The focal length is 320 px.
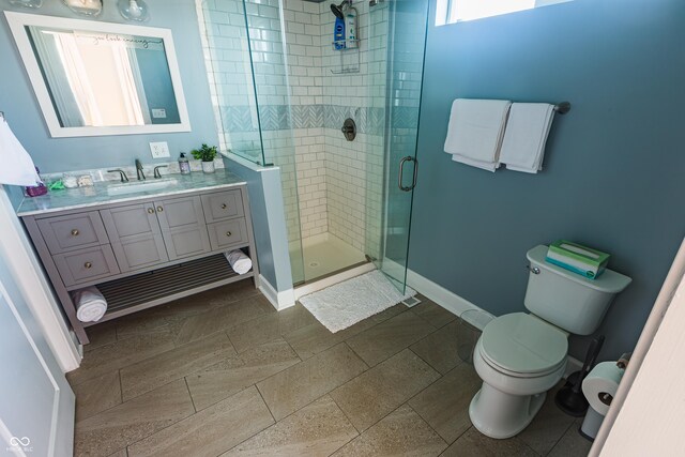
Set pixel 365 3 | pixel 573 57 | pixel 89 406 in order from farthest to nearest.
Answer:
pixel 365 3 > pixel 89 406 > pixel 573 57

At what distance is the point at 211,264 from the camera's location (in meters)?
2.64

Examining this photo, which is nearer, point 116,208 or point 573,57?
point 573,57

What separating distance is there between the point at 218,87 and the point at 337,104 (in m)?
1.02

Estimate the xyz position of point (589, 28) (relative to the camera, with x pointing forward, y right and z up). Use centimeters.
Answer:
(137, 104, 85)

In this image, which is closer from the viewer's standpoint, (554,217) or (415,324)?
(554,217)

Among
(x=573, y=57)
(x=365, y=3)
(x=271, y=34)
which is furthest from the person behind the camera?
(x=365, y=3)

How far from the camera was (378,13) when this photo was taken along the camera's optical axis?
7.54 feet

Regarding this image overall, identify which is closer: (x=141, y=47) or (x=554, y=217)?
(x=554, y=217)

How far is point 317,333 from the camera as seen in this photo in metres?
2.21

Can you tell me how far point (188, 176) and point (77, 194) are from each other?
2.27 ft

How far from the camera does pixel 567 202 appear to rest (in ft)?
5.31

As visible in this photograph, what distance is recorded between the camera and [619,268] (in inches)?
59.2

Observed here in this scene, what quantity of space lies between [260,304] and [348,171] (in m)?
1.44

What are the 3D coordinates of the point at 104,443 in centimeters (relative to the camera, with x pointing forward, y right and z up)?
(153, -112, -101)

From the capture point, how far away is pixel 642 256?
142 cm

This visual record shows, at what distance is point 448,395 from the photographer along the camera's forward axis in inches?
68.7

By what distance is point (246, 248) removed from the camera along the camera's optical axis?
2680 mm

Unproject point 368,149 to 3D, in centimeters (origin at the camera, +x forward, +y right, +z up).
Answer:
(276, 22, 67)

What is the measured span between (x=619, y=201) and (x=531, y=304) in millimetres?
631

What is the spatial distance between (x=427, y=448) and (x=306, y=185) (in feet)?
8.12

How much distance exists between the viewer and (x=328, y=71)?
2.97 meters

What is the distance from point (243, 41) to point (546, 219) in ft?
7.65
